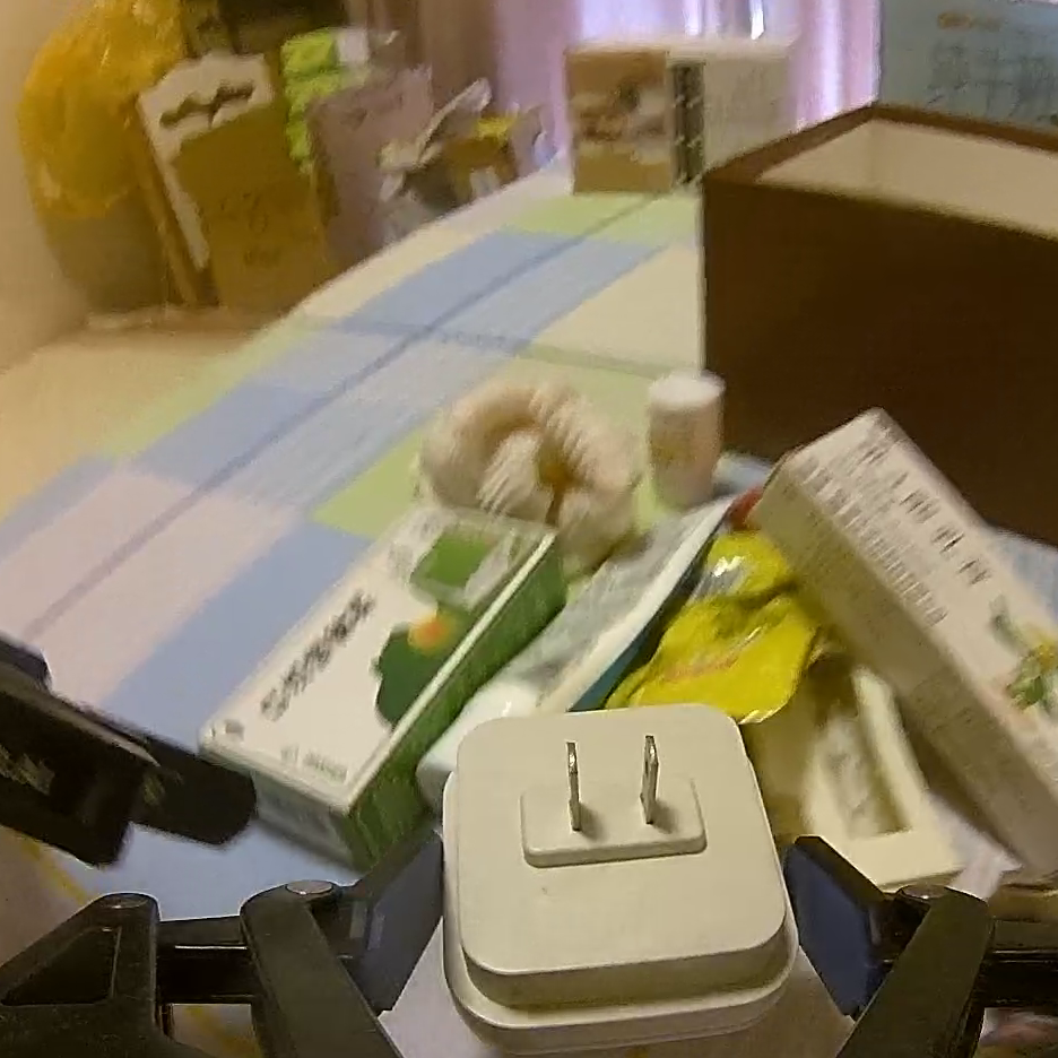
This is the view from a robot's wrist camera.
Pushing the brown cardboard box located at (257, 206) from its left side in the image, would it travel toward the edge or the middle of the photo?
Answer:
the middle
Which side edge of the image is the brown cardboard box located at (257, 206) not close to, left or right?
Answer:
right
